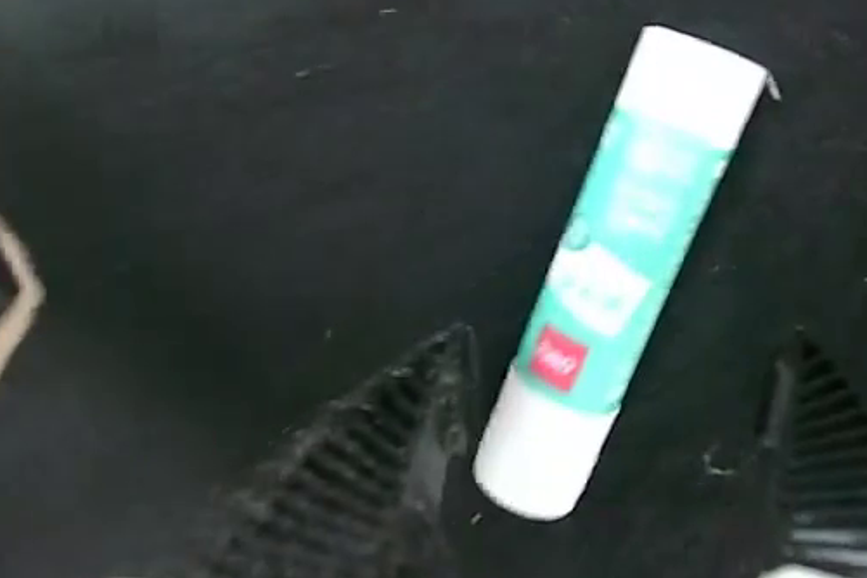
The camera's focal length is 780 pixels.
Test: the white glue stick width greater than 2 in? No.
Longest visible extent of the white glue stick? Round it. 3 in.
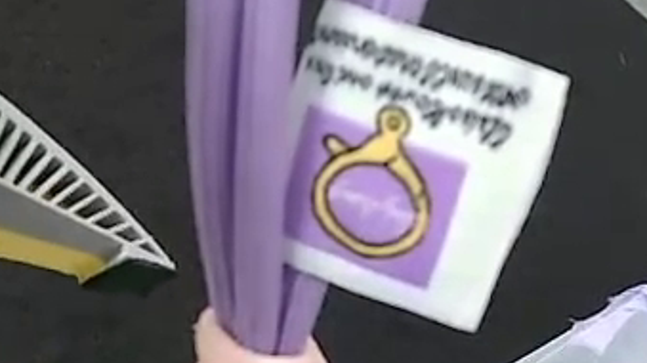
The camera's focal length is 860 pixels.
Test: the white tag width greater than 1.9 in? No.
